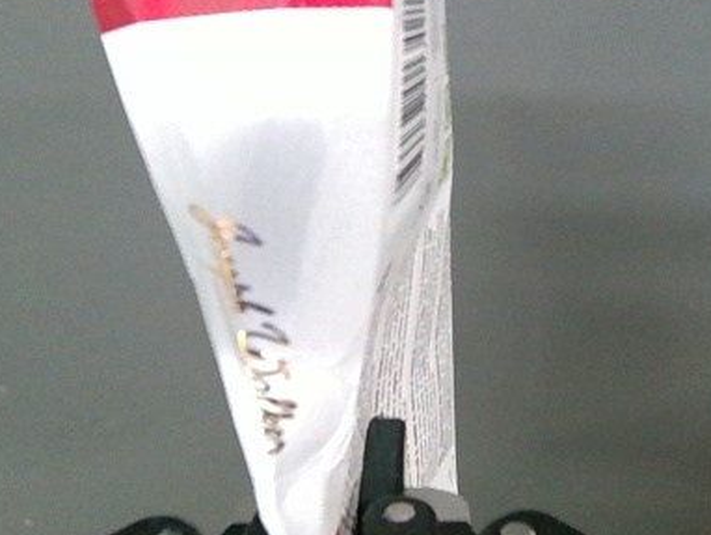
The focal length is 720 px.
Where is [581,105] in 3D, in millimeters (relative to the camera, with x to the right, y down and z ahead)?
(140, -100, 432)

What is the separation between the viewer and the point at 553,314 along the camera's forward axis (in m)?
0.478

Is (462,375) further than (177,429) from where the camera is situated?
No

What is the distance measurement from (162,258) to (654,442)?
0.363 metres

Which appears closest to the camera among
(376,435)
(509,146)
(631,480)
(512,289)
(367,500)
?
(367,500)

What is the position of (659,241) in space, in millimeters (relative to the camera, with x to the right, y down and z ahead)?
(197, -17, 454)

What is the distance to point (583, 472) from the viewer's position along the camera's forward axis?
515 millimetres

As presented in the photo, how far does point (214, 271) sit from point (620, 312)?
1.408 ft

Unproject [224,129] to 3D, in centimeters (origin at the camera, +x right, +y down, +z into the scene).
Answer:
(-1.6, -1.7, 8.7)

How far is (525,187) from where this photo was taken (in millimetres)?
452

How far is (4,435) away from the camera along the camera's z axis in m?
0.556

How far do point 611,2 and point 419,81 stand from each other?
0.361 meters

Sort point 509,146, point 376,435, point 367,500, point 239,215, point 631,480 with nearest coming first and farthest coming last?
point 239,215
point 367,500
point 376,435
point 509,146
point 631,480

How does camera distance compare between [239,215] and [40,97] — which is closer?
[239,215]

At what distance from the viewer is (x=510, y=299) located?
47.8 cm

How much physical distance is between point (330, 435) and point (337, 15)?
55mm

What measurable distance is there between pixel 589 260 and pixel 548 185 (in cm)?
5.8

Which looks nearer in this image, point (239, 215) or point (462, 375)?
point (239, 215)

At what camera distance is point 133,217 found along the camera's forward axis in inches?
19.23

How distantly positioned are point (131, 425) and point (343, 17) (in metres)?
0.506

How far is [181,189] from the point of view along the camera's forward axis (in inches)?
3.53

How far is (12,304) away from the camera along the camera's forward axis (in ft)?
1.706

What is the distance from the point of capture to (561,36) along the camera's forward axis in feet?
1.377
